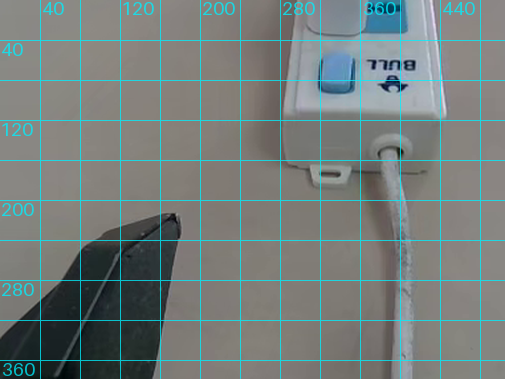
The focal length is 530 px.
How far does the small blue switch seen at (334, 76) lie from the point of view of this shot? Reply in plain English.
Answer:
Close to 18.2 cm.
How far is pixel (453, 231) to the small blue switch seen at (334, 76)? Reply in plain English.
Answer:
7.1 cm
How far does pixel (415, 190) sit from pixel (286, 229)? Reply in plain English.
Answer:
Looks like 5.2 cm.
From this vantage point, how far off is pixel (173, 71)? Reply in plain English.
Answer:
Maybe 24.5 cm.
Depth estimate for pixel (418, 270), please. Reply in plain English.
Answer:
Its depth is about 17.7 cm.
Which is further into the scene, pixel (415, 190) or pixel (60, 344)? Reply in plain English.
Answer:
I think pixel (415, 190).
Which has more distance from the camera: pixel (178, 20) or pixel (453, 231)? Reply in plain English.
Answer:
Pixel (178, 20) is the more distant one.
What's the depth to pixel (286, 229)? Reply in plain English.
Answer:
The camera is 19.1 cm from pixel (286, 229).
